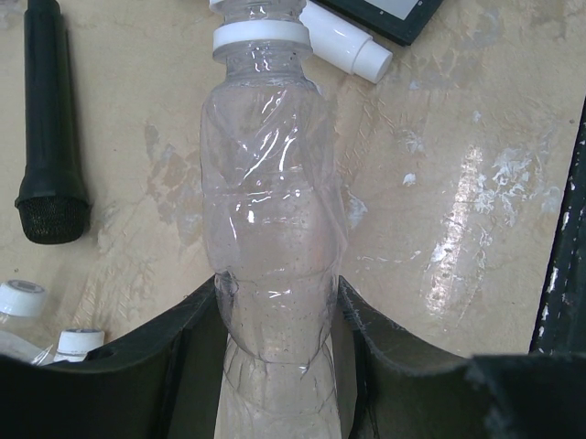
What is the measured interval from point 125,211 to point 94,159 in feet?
0.196

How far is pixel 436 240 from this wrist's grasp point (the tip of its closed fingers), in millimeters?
159

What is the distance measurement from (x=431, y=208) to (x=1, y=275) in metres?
0.373

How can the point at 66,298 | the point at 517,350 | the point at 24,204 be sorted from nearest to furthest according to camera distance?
1. the point at 517,350
2. the point at 24,204
3. the point at 66,298

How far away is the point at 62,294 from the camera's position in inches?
11.94

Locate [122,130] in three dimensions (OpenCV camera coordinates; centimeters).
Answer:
(-15.9, -8.3, 31.8)

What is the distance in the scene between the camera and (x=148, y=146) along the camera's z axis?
0.311 m

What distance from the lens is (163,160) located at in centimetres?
30.7

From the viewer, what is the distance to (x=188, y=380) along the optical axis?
0.086 m

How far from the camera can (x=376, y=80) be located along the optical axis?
27.7cm

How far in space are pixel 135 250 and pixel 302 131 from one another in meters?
0.244

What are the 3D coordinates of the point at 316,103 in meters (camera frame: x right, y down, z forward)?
(0.005, -0.036, 0.109)

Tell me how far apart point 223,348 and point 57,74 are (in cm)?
31.6

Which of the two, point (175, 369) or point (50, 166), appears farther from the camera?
point (50, 166)

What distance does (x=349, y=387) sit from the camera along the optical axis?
94 mm

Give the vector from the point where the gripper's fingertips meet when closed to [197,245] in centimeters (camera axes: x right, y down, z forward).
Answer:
(-7.5, -0.6, 14.3)

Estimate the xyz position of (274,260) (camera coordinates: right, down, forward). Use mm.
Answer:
(-7, 11, 101)

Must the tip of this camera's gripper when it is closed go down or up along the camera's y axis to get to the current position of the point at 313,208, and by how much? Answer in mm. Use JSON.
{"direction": "up", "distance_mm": 28}

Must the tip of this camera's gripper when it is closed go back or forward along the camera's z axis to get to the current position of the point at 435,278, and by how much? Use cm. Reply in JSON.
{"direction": "forward", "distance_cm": 11.0}

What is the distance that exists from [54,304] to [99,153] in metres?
0.137

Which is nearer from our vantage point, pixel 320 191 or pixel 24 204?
pixel 320 191

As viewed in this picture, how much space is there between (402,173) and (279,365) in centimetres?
20.4

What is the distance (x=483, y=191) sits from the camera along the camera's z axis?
0.860 feet

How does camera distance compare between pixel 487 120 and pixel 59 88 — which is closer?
pixel 487 120

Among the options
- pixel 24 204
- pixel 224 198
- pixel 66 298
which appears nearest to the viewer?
pixel 224 198

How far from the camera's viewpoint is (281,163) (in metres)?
0.102

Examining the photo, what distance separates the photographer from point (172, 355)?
76 mm
